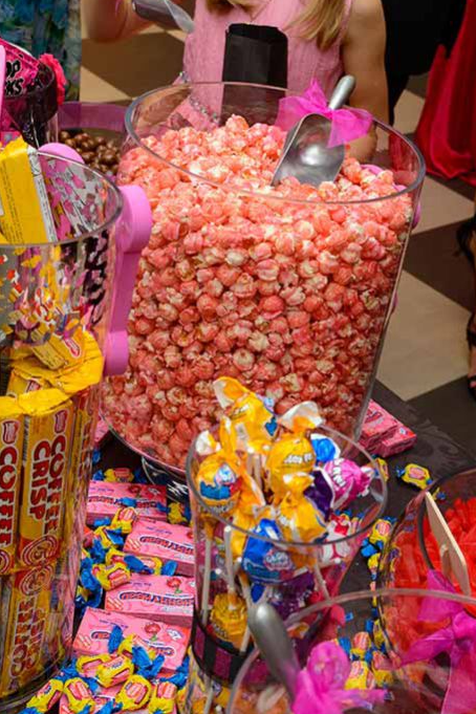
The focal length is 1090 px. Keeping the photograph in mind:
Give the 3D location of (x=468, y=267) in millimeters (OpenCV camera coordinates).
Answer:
(730, -283, 3417)

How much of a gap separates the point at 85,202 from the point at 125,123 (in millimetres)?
349

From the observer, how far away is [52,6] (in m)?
2.48

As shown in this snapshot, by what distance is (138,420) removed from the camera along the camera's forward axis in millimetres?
1167

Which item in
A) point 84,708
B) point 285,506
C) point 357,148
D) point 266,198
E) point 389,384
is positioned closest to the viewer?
point 285,506

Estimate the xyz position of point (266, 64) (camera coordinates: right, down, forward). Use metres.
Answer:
(0.04, -0.40, 1.48)

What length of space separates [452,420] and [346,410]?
5.30ft

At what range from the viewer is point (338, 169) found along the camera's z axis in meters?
1.24

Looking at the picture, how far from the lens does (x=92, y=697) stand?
93 cm

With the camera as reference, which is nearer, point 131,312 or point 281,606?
point 281,606

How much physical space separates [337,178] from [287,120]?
13 centimetres

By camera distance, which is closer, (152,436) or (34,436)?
(34,436)

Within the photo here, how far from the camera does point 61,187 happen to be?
0.87 m

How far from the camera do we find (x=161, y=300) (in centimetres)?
112

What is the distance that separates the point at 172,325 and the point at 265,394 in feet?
0.39

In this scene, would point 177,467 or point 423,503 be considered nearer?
point 423,503

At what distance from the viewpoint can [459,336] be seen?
121 inches

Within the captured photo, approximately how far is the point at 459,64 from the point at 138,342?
2.98 meters

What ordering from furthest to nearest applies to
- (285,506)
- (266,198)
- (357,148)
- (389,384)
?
1. (389,384)
2. (357,148)
3. (266,198)
4. (285,506)

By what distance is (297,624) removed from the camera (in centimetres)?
66

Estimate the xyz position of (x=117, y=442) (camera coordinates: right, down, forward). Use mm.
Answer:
(-139, 100, 1272)

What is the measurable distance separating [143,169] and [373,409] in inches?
17.3

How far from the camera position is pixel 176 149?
4.07 ft
